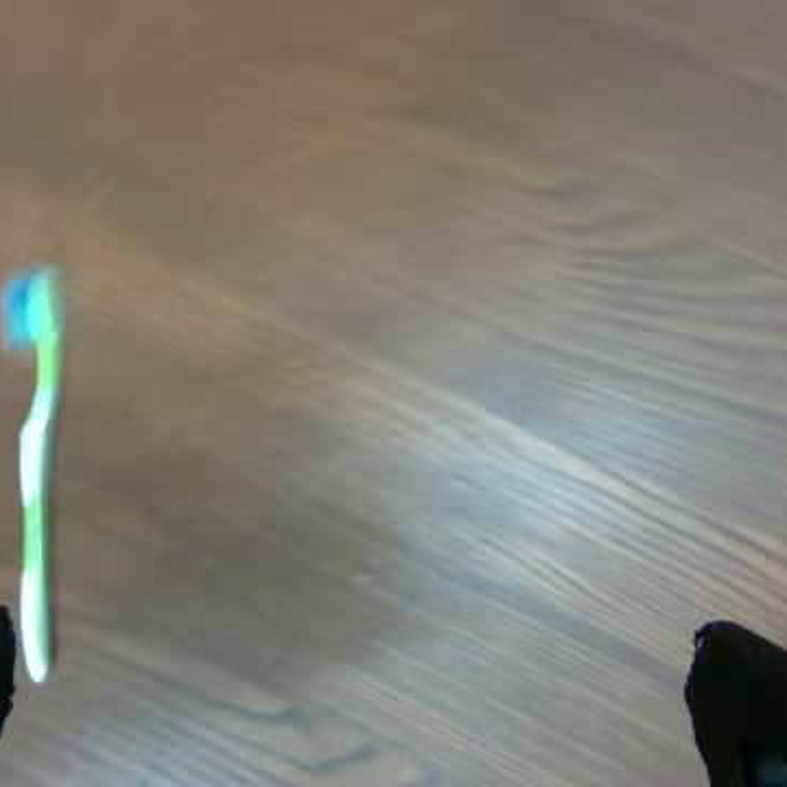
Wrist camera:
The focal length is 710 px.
**how far is the hand from the green toothbrush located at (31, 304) at the finger tips
Tell me briefly.**
The gap is 305 mm.

